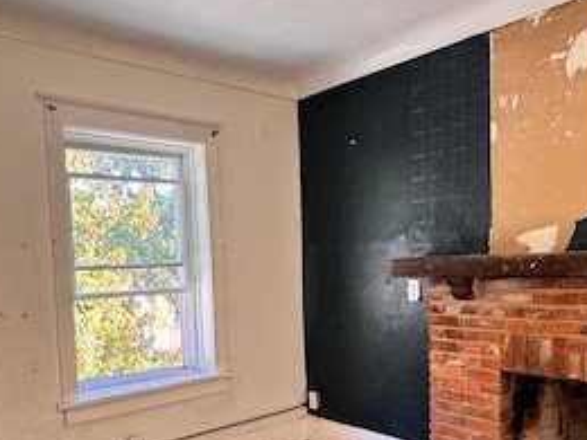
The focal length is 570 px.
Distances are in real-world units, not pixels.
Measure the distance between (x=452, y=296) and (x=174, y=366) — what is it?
183cm

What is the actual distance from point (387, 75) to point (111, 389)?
2484mm

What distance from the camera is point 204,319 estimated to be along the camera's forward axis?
369 centimetres

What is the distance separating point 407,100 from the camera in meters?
3.51

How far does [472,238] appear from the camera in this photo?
3108 millimetres

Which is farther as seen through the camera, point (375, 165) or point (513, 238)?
point (375, 165)

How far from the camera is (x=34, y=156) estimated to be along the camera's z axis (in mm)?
3033

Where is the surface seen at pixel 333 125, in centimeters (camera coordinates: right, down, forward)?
(26, -59, 399)

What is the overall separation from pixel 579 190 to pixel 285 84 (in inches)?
85.5

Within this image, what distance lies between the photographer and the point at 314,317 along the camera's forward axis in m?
4.08

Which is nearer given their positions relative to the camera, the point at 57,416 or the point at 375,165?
the point at 57,416

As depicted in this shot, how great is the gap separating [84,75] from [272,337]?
6.54 feet

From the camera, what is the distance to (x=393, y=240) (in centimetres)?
355

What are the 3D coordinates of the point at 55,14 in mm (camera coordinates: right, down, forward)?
(-1178, -975, 3047)

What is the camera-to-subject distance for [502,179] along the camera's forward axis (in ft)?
9.84

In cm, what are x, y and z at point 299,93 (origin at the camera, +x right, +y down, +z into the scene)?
(4, -84, 425)

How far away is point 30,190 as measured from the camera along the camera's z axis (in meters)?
3.00

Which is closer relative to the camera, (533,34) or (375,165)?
(533,34)

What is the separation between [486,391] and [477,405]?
0.30 ft

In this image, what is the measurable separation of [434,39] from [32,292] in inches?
100

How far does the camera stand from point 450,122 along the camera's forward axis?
3.29 m
